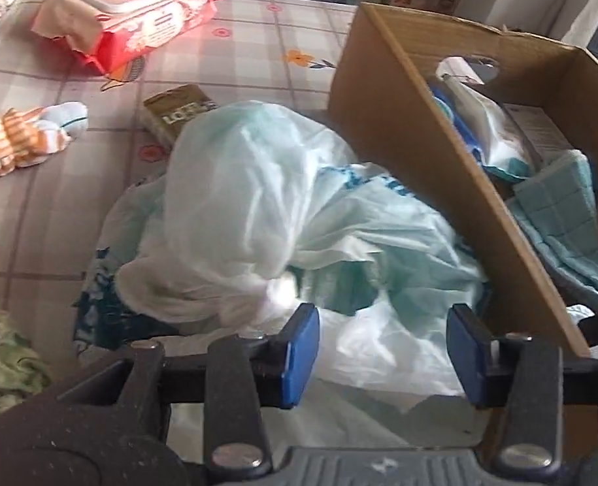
The distance between the lens and the spot at (x=583, y=207) is fifteen inches.
The distance between the lens and the spot at (x=215, y=269) is eight inches.
The distance between the lens and the spot at (x=170, y=78) is seventeen inches.
The distance between the lens and the spot at (x=407, y=109) is twelve inches.
The distance between the lens and the spot at (x=586, y=377) is three inches.
